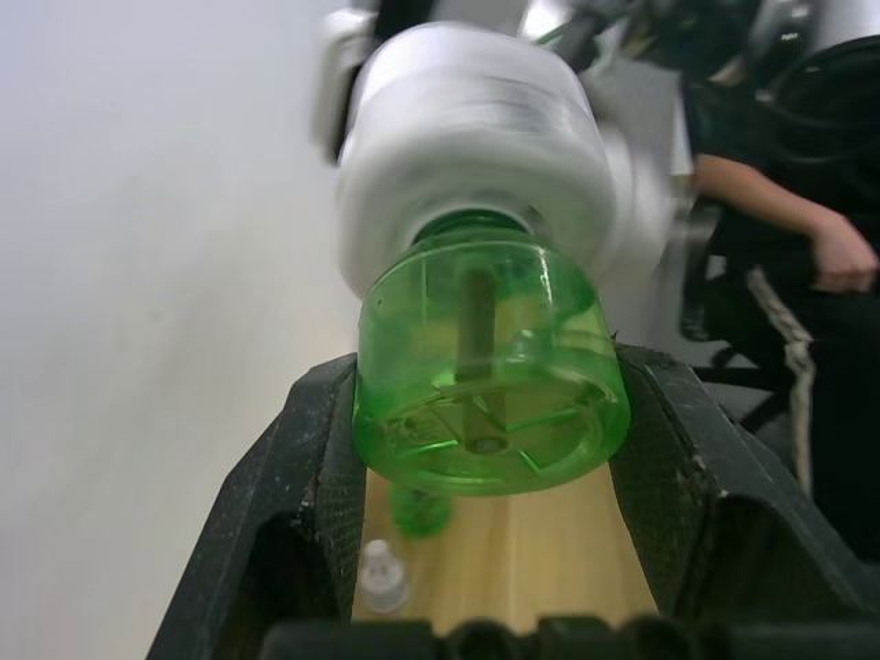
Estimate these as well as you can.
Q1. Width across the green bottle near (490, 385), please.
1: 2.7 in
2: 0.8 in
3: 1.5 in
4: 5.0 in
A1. 3: 1.5 in

